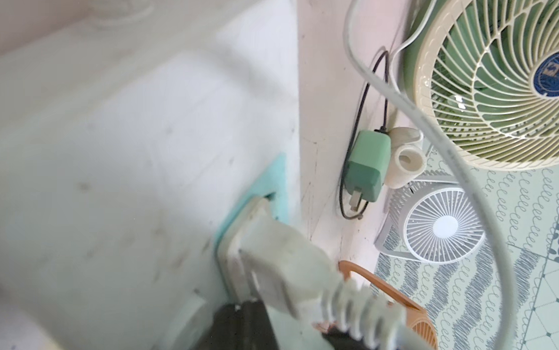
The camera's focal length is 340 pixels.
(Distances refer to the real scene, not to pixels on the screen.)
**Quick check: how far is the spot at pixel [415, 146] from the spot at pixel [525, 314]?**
They're about 48.9 cm apart.

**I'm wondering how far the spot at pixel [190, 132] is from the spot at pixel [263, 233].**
Straight line: 3.8 cm.

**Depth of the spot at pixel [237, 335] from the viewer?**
The spot at pixel [237, 335] sits about 8.4 cm away.

